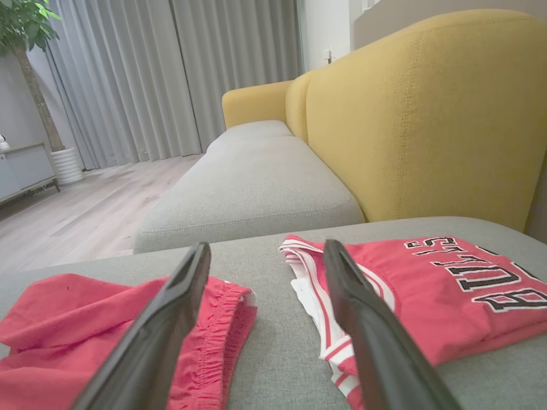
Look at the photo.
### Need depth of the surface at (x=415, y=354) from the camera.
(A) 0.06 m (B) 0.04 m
A

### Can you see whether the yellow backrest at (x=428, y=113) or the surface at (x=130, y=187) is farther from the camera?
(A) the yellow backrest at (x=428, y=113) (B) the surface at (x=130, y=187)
B

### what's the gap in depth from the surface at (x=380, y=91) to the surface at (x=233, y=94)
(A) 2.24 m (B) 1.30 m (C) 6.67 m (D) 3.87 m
A

